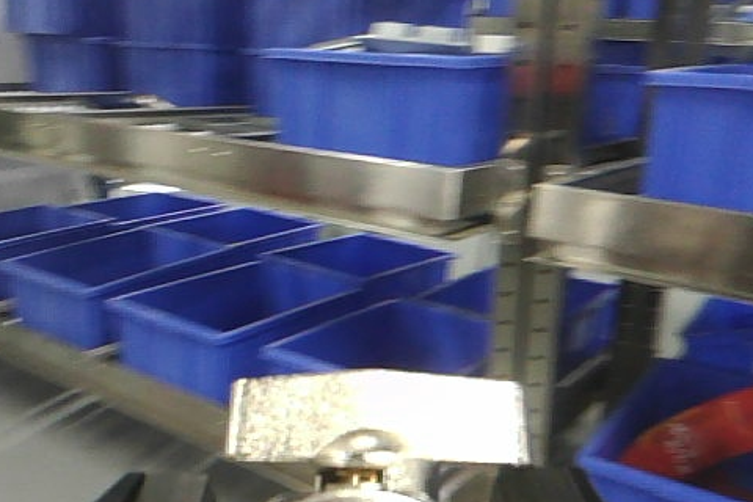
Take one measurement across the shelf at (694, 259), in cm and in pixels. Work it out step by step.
True size ≈ 9.5 cm
Opposite edges: (690, 288), (704, 208)
Size in pixels = √((704 − 690)² + (288 − 208)²) = 81 px
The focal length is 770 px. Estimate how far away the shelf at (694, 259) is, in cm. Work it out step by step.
Distance from the camera = focal length × true size / size in pixels = 770 × 9.5 / 81 = 90.3 cm
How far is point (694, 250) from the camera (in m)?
0.901
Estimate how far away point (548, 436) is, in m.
1.264
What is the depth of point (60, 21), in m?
2.144
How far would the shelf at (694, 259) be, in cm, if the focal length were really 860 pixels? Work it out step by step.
Distance from the camera = focal length × true size / size in pixels = 860 × 9.5 / 81 = 100.9 cm
